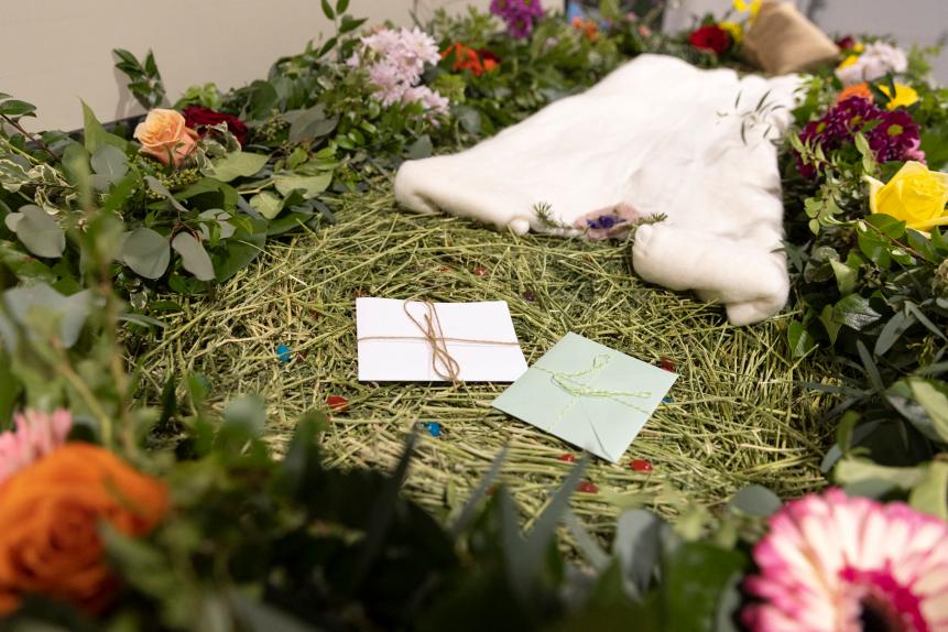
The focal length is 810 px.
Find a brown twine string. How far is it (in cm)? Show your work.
Position in the image: (437, 341)
Edges: (359, 338), (519, 346)
Apparent size = √((519 − 359)² + (346 − 338)²) = 160 px
Actual size ≈ 16.0 cm
Depth = focal length × actual size / apparent size = 810 × 16.0 / 160 = 81.0 cm
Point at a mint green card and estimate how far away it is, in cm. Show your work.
Position in the image: (588, 396)
Edges: (500, 394), (661, 399)
Apparent size = √((661 − 500)² + (399 − 394)²) = 161 px
Actual size ≈ 15.5 cm
Depth = focal length × actual size / apparent size = 810 × 15.5 / 161 = 78.0 cm
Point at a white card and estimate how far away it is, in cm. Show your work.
Position in the image: (457, 331)
Edges: (358, 336), (519, 345)
Apparent size = √((519 − 358)² + (345 − 336)²) = 161 px
Actual size ≈ 16.3 cm
Depth = focal length × actual size / apparent size = 810 × 16.3 / 161 = 82.0 cm
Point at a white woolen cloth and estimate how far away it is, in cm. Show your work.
Position in the image: (643, 171)
Edges: (405, 164), (778, 191)
Apparent size = √((778 − 405)² + (191 − 164)²) = 374 px
Actual size ≈ 47.8 cm
Depth = focal length × actual size / apparent size = 810 × 47.8 / 374 = 103.5 cm
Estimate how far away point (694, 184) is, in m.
1.031
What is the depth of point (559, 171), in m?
1.044
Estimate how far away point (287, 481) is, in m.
0.487
